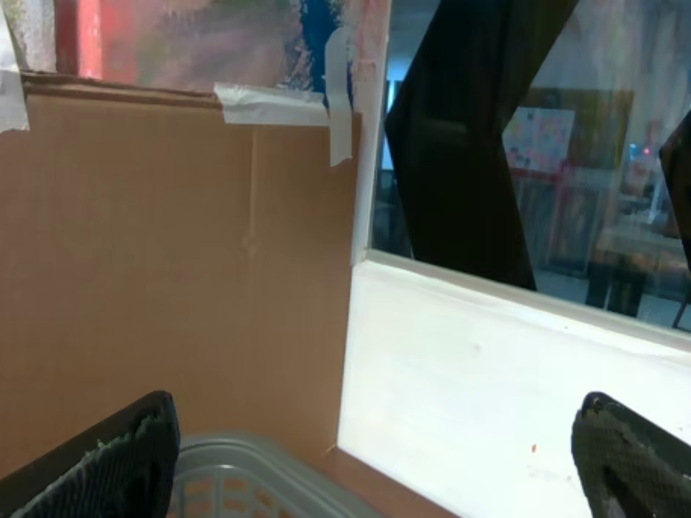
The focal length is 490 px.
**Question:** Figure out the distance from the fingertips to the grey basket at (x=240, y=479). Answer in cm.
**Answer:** 44.4 cm.

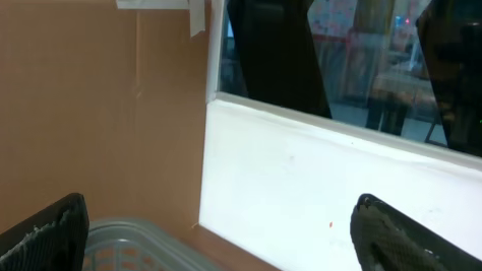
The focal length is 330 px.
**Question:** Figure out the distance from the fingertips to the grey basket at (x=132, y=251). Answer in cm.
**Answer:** 44.3 cm.

